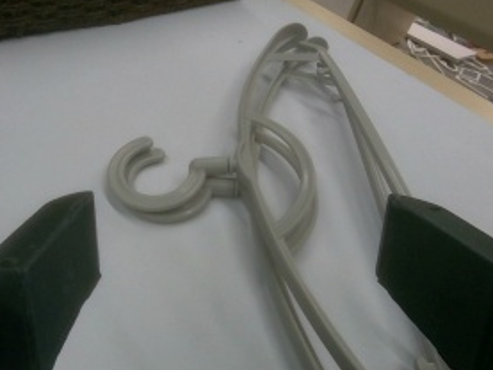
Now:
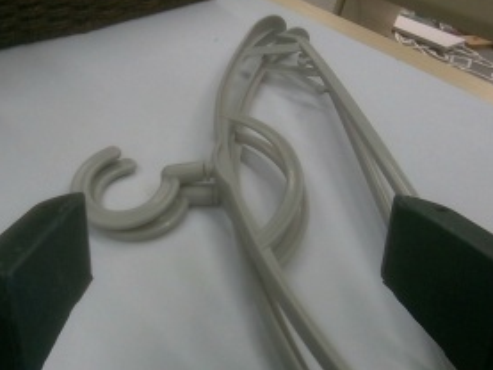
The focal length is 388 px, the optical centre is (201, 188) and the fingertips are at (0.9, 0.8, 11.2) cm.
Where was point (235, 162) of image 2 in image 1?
[255, 160]
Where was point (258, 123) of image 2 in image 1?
[277, 126]
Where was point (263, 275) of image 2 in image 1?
[276, 261]
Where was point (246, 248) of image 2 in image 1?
[262, 237]
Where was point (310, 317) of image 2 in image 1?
[315, 300]
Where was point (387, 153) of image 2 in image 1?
[391, 163]
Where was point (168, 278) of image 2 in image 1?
[191, 258]
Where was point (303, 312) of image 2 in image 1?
[310, 295]
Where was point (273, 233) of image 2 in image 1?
[286, 226]
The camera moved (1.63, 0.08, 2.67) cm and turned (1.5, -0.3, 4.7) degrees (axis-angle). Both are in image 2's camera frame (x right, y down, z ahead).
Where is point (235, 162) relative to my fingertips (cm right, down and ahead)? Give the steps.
In image 1: (255, 160)
Lens distortion: small
Corrected for the turn = (255, 160) rotated by (-1.5, 0.3, -4.7) degrees = (255, 166)
Parallax in x = 255 - 235 = 20 px
Pixels from centre = 255 - 201 = 54 px
Depth = (focal length * move right - pixels from centre * move ahead) / parallax = (388 * 1.63 - 54 * 2.67) / 20 = (632.44 - 144.18) / 20 = 488.26 / 20 = 24.4 cm
Right of the camera = (x - centre x) * depth / focal length = (235 - 201) * 24.4 / 388 = 2.1 cm
Down from the camera = (y - centre y) * depth / focal length = (162 - 188) * 24.4 / 388 = -1.6 cm
Offset = (right, down, depth) - fingertips = (2.1, -1.6, 24.4) - (0.9, 0.8, 11.2) = (1.2, -2.4, 13.2) cm
Between the fingers? no
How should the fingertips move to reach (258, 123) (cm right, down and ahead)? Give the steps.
In image 1: (277, 126)
Lens distortion: small
Corrected for the turn = (277, 126) rotated by (-1.5, 0.3, -4.7) degrees = (274, 130)
Parallax in x = 274 - 258 = 16 px
Pixels from centre = 274 - 201 = 73 px
Depth = (focal length * move right - pixels from centre * move ahead) / parallax = (388 * 1.63 - 73 * 2.67) / 16 = (632.44 - 194.91) / 16 = 437.53 / 16 = 27.3 cm
Right of the camera = (x - centre x) * depth / focal length = (258 - 201) * 27.3 / 388 = 4.0 cm
Down from the camera = (y - centre y) * depth / focal length = (123 - 188) * 27.3 / 388 = -4.6 cm
Offset = (right, down, depth) - fingertips = (4.0, -4.6, 27.3) - (0.9, 0.8, 11.2) = (3.1, -5.4, 16.1) cm
Between the fingers? no
